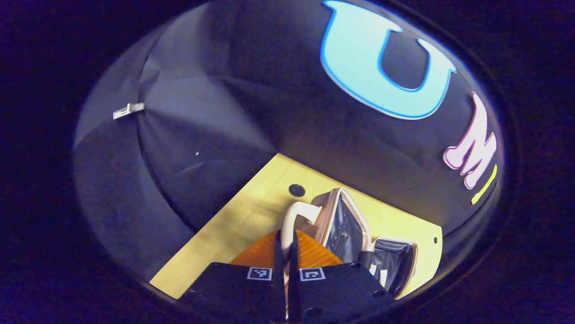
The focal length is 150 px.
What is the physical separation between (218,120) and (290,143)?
0.842ft

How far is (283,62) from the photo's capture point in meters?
0.250

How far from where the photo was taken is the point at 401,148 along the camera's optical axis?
0.288 m

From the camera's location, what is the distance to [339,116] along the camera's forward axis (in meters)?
0.312

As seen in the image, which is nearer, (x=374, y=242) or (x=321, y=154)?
(x=374, y=242)

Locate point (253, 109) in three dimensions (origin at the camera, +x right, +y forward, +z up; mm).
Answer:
(-103, 406, 192)

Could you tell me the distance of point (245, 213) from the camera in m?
0.353

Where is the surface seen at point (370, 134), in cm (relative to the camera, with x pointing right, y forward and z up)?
(20.9, 30.9, 8.4)

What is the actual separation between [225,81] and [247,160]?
356 mm

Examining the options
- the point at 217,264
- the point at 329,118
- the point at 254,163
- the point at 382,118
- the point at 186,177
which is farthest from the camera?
the point at 254,163

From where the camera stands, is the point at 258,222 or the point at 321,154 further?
the point at 321,154

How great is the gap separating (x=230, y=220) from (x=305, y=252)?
29.3cm

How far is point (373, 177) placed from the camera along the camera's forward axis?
16.76 inches

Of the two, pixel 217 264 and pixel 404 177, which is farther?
pixel 404 177

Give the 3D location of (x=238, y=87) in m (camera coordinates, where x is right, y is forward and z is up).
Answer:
(-0.144, 0.352, 0.256)

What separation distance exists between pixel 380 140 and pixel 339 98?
0.158m

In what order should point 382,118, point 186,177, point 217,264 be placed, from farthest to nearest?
1. point 186,177
2. point 382,118
3. point 217,264

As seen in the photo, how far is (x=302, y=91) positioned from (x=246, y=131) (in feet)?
0.837

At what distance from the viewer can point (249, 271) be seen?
0.204 ft

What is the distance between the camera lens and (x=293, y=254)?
92mm

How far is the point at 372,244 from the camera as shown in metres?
0.283

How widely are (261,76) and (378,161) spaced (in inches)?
16.48

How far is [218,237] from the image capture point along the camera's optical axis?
0.902 ft
